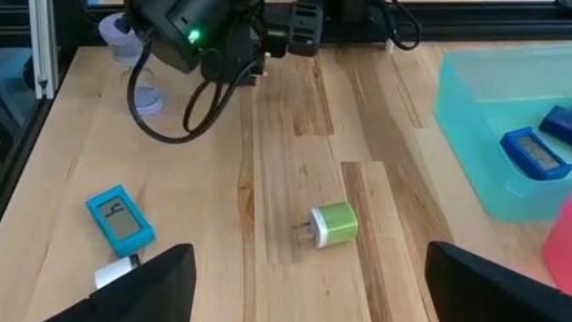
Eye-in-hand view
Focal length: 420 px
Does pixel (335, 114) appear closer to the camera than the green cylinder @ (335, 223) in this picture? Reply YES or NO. NO
